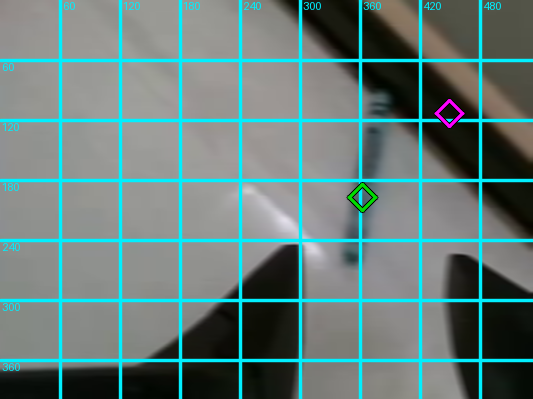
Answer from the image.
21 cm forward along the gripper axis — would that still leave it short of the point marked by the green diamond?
Nope
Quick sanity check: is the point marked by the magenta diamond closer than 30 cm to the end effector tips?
Yep
